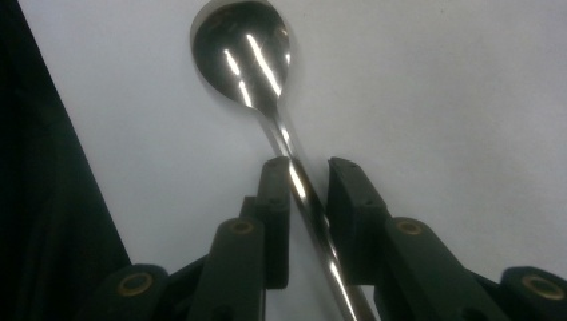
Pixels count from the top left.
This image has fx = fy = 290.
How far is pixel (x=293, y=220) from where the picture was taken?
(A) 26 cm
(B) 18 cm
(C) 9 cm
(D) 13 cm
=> C
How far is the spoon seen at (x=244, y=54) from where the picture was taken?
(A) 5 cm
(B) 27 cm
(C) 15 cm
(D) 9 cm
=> D
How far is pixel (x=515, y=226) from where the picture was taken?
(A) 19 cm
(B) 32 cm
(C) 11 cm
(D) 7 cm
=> C
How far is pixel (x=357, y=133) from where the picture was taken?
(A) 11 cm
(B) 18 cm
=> A
